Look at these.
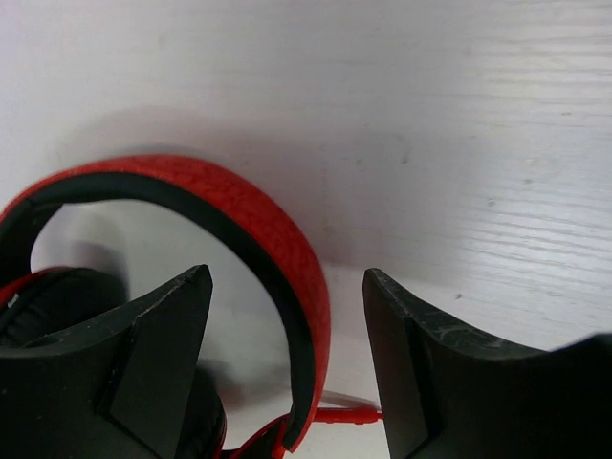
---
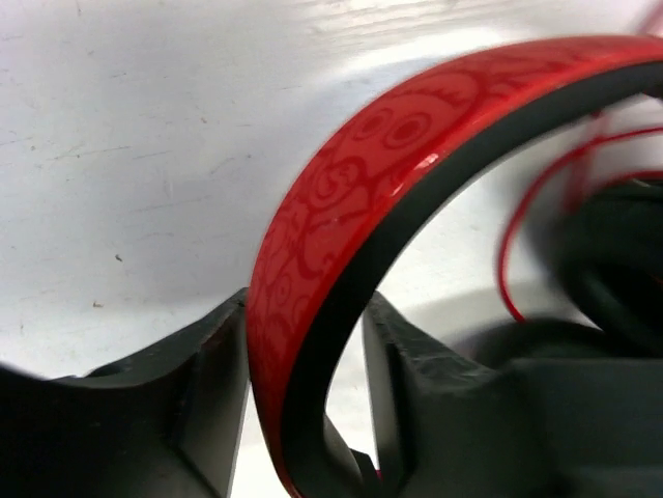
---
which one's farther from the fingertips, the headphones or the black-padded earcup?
The black-padded earcup
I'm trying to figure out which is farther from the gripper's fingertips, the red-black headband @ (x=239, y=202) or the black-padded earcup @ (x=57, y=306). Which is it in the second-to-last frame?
The black-padded earcup
